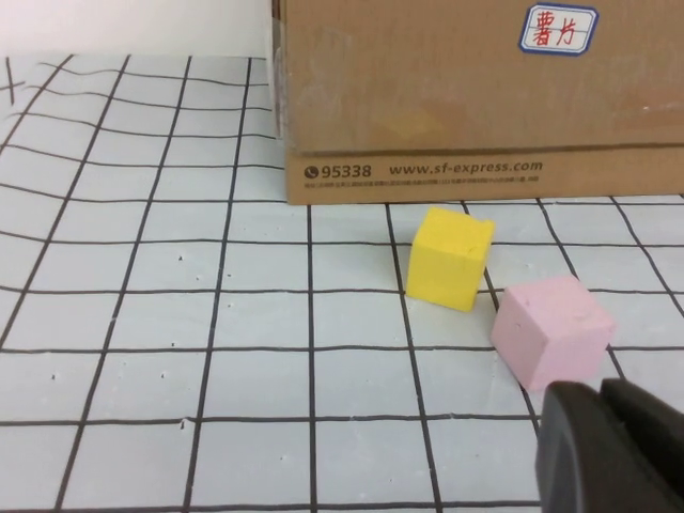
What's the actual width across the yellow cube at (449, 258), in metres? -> Approx. 0.04 metres
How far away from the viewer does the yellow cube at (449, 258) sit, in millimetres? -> Approx. 306 millimetres
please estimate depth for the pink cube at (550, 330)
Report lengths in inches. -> Approx. 11 inches
